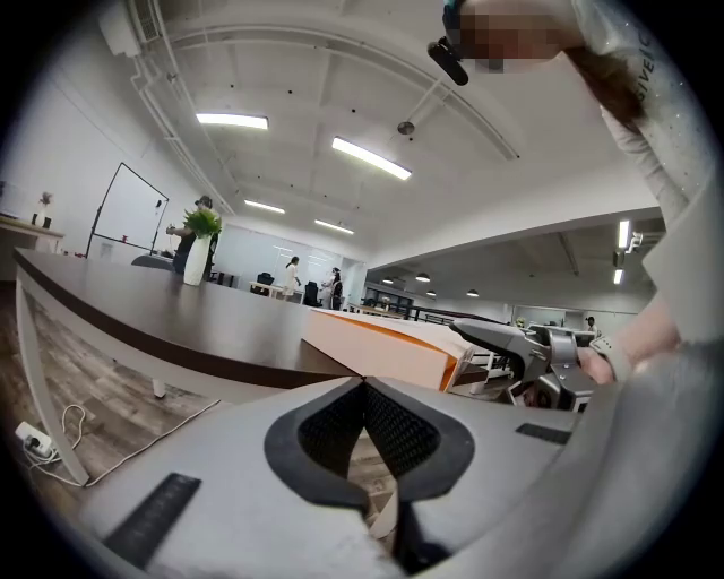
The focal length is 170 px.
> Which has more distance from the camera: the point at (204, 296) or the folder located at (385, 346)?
The point at (204, 296)
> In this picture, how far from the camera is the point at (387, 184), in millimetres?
3727 mm
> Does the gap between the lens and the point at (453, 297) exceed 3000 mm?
Yes
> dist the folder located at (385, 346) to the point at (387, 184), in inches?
174.0 in
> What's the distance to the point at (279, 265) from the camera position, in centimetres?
518.3 cm
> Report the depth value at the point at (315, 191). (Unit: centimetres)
464.2 cm
